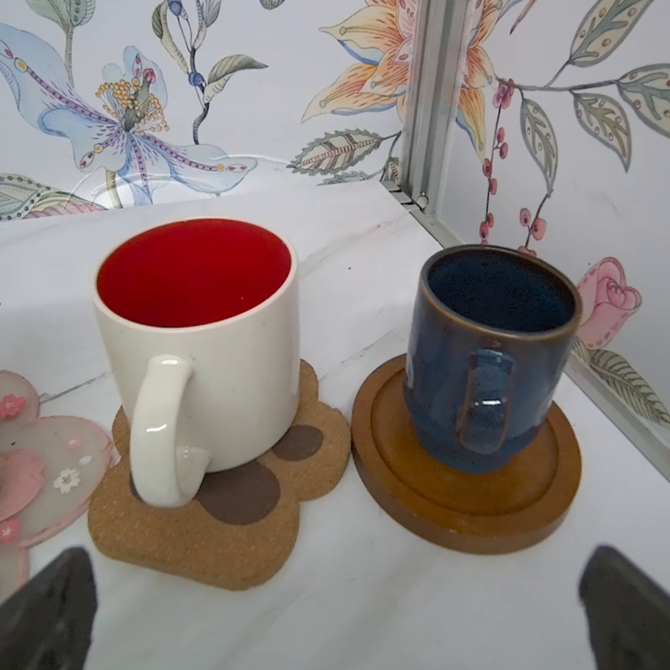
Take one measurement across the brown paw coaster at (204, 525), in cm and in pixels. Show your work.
Physical span ≈ 11.4 cm
Edge pixels: (88, 525), (350, 455)
Apparent span = sqrt((350 - 88)^2 + (525 - 455)^2) = 271 px
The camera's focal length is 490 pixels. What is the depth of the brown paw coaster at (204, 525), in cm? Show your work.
Distance from the camera = focal length * physical span / apparent span = 490 * 11.4 / 271 = 20.6 cm
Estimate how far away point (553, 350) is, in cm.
18.0
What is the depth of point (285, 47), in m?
0.463
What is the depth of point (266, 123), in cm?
49.5
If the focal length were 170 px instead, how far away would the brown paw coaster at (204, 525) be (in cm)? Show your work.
Distance from the camera = focal length * physical span / apparent span = 170 * 11.4 / 271 = 7.2 cm
